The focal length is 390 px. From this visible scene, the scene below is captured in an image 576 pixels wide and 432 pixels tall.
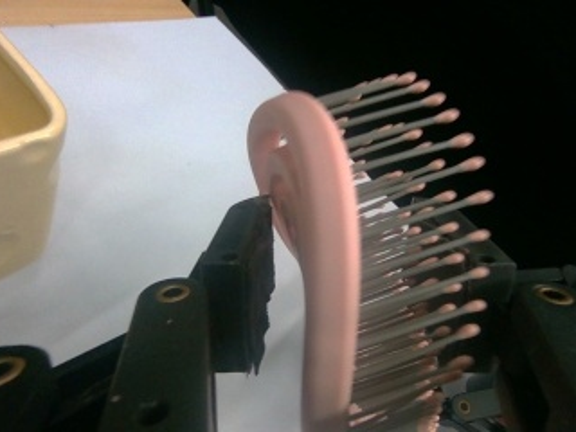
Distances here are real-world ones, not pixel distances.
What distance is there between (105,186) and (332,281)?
254 mm

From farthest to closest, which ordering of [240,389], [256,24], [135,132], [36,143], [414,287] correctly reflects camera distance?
[256,24], [135,132], [240,389], [36,143], [414,287]

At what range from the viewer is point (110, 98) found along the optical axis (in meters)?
0.326

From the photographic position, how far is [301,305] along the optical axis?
0.307m

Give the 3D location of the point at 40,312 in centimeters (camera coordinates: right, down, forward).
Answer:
(-13.4, 5.2, 21.7)

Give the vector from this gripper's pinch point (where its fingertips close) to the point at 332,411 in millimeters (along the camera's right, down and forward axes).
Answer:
(-6, 28, -42)

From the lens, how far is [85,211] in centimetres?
26.1

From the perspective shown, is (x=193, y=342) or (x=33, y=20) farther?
(x=33, y=20)

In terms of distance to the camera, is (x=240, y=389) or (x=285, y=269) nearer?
(x=240, y=389)

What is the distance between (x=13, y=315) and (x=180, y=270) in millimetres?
95

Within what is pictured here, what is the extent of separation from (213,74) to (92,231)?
0.227 meters

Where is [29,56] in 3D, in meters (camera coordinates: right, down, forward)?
(-0.199, -0.123, 0.308)

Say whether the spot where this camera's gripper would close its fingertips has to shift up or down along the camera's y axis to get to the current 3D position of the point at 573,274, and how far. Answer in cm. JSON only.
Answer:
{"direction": "down", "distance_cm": 2.1}

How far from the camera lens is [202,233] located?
0.976 ft

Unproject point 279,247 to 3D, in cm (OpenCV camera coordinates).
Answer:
(-0.6, 2.6, 32.9)

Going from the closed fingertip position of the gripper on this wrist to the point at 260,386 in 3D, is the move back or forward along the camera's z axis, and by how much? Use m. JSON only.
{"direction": "forward", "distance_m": 0.141}

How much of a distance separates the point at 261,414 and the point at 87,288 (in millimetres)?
131

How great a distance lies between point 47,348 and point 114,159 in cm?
14.1

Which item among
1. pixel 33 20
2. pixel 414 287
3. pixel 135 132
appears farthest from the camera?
pixel 33 20

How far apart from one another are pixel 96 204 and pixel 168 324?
0.233 m

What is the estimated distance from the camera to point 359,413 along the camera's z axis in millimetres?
72

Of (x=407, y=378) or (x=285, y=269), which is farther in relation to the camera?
(x=285, y=269)

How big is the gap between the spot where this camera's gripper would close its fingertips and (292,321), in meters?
0.196

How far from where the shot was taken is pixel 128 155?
0.995 feet

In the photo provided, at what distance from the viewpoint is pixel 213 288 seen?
7.5 cm

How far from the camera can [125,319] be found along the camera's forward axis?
0.776ft

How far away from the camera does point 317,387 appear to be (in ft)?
0.232
